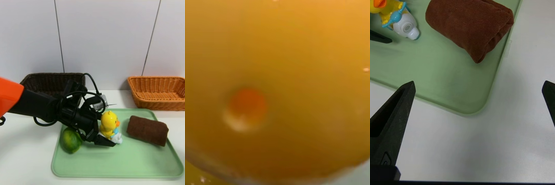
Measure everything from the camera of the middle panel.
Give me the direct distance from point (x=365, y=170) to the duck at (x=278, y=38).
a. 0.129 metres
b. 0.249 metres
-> a
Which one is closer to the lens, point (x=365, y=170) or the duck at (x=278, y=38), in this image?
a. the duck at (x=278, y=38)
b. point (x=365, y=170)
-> a
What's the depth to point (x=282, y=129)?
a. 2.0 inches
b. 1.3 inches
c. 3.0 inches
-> a
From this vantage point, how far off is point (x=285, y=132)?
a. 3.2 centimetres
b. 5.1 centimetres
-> b
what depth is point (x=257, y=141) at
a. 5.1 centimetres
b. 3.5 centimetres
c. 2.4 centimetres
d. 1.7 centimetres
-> a
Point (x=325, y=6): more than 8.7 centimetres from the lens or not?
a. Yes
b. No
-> b
